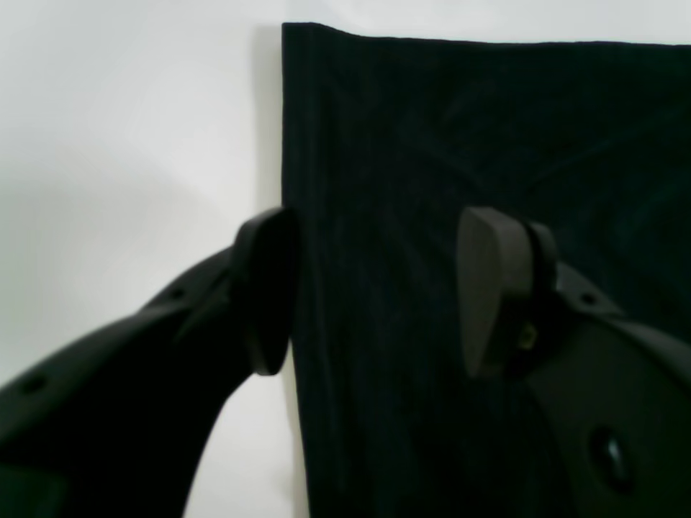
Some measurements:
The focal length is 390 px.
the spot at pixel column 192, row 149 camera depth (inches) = 8
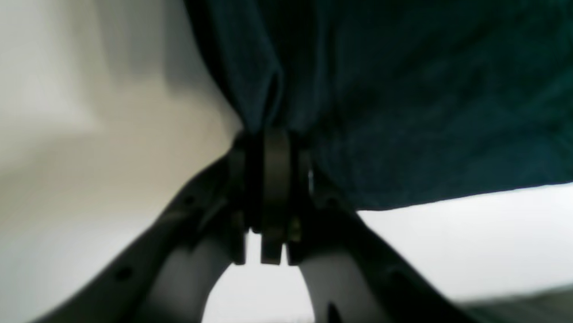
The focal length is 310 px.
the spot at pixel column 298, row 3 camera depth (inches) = 5
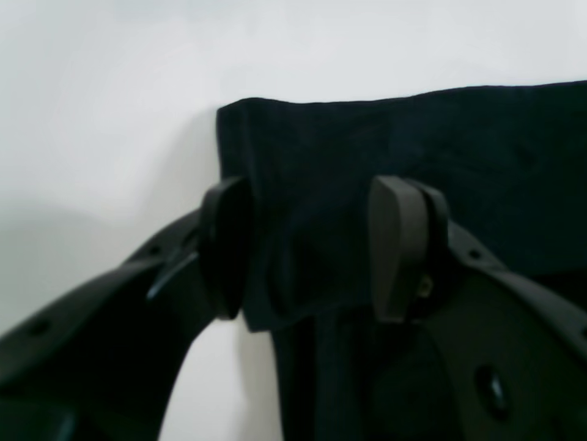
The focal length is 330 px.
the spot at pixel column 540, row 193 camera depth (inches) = 7
